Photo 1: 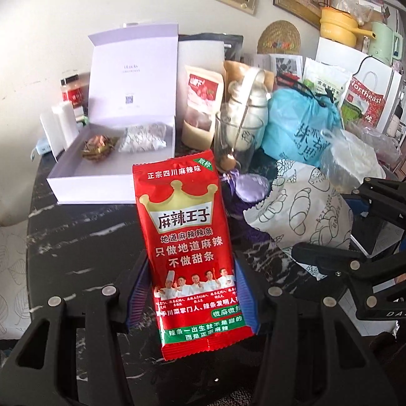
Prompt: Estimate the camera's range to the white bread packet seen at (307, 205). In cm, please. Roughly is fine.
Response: Around 11 centimeters

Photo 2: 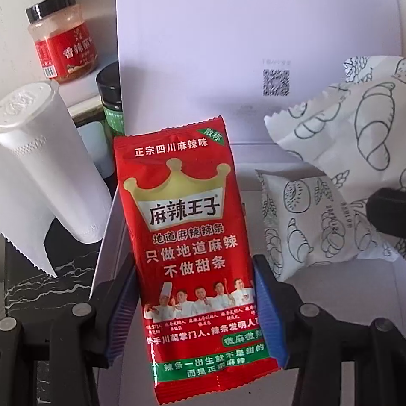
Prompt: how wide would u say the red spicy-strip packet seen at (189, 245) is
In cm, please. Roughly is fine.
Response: Around 5 centimeters

